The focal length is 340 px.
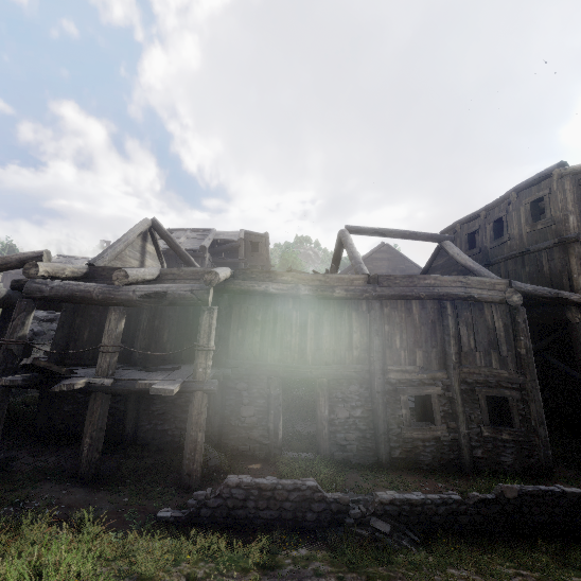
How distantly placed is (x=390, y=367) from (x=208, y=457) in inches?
229

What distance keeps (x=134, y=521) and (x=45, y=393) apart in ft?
18.8

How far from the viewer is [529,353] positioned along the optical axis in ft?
35.1

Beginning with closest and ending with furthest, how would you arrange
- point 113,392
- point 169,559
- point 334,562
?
point 169,559 < point 334,562 < point 113,392

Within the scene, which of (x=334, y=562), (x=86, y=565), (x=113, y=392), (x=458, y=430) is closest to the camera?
(x=86, y=565)

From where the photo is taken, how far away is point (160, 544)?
5724mm

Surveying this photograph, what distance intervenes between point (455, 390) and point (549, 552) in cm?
455

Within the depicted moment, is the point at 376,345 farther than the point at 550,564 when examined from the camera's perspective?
Yes

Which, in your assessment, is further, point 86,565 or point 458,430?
point 458,430

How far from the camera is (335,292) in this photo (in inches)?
427

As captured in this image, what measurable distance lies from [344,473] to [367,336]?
390cm

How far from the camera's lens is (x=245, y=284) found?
422 inches

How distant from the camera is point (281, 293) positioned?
10788mm

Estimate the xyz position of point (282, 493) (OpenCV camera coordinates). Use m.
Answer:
(-0.15, 3.91, 6.62)

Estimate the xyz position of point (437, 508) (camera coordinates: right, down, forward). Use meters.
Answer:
(2.93, 4.34, 6.83)

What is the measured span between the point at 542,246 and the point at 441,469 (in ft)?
30.5

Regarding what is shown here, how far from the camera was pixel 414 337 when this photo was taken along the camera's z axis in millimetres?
10776

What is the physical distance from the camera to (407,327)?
10.8 metres

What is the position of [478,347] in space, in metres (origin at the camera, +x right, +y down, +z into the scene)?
(5.97, 1.80, 10.75)

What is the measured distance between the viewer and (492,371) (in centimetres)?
1064

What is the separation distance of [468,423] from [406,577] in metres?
6.36

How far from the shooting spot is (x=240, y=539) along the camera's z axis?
614cm

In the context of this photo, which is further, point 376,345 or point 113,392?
point 376,345
